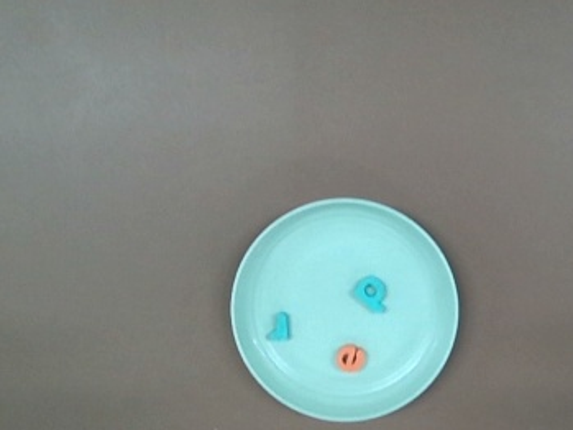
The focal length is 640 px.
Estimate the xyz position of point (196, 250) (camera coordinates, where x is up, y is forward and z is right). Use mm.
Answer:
(-33, 592, -79)

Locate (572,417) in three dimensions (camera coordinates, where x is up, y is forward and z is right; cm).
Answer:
(-18.7, 54.3, 26.3)

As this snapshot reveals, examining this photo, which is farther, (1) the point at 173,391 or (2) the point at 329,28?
(1) the point at 173,391

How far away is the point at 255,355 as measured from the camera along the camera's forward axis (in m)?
0.57

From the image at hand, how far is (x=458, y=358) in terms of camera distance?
1.828ft

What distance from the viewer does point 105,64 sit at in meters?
0.59

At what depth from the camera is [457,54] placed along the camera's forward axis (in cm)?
54.3

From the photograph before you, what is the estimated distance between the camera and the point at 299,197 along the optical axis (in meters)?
0.57

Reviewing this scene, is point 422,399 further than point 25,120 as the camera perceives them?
No

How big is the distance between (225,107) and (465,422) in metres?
0.36

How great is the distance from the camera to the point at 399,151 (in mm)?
556

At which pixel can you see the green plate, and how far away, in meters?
(414, 245), 0.546 meters

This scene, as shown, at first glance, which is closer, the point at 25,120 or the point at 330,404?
the point at 330,404

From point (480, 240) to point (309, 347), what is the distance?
182 mm

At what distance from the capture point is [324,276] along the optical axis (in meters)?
0.57

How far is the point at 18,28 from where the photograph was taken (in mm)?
604

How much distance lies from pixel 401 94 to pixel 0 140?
0.36 m

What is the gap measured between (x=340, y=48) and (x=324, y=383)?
0.971 ft
